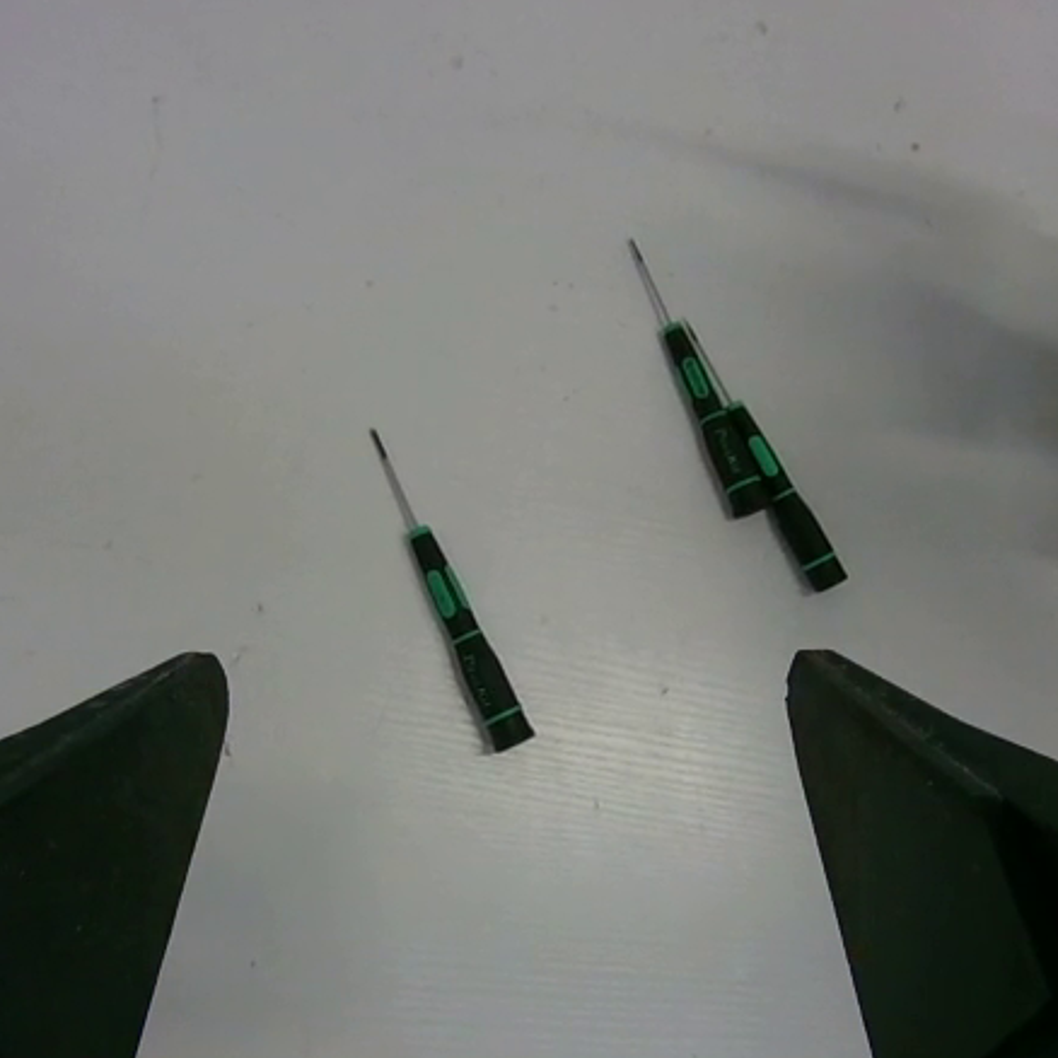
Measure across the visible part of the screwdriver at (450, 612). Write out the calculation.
True size ≈ 12.1 cm
Edge pixels: (387, 479), (514, 745)
Size in the image = sqrt((514 - 387)^2 + (745 - 479)^2) = 295 px
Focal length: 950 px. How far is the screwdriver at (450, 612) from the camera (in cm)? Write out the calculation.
Depth = focal length * true size / size in the image = 950 * 12.1 / 295 = 39.0 cm
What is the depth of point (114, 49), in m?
0.409
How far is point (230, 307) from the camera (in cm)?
39.4
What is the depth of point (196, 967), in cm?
33.5
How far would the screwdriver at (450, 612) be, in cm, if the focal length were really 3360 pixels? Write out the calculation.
Depth = focal length * true size / size in the image = 3360 * 12.1 / 295 = 137.8 cm
